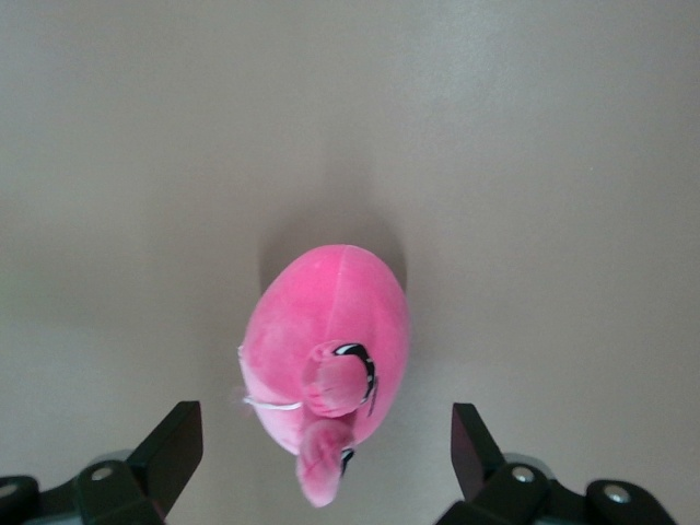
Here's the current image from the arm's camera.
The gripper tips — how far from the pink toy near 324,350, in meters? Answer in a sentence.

I'd put it at 0.137m.

